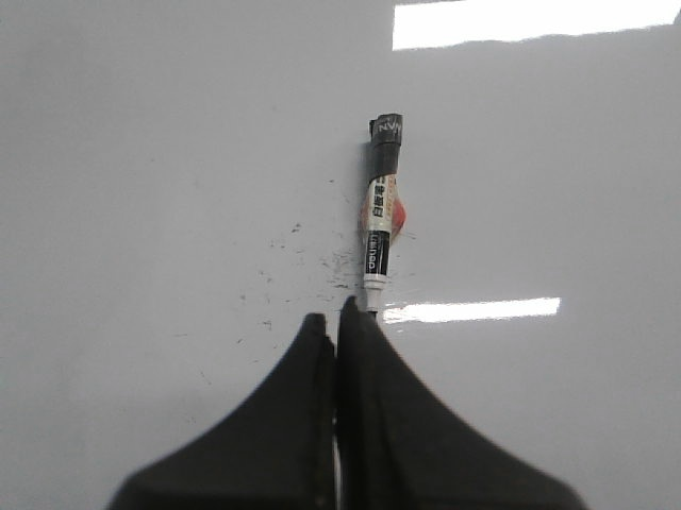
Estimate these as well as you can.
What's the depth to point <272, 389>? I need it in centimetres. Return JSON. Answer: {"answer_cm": 8.7}
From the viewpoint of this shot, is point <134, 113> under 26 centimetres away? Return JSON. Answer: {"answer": false}
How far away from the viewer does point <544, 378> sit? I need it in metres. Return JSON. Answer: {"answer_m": 0.333}
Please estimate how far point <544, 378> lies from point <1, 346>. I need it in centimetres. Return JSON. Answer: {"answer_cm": 35.1}
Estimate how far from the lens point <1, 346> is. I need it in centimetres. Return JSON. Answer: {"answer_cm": 34.3}
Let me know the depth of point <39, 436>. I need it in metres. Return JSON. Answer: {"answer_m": 0.331}
